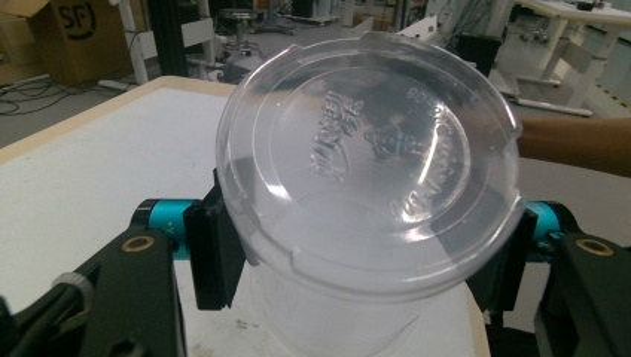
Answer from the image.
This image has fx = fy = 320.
- sensor-to-cardboard box near column 70, row 37 distance: 195 centimetres
- depth to the white tabletop near column 82, row 171: 36 centimetres
- camera-to-spot at column 543, row 92 distance: 275 centimetres
- more distant of the spot at column 18, row 240 / the spot at column 588, row 34: the spot at column 588, row 34
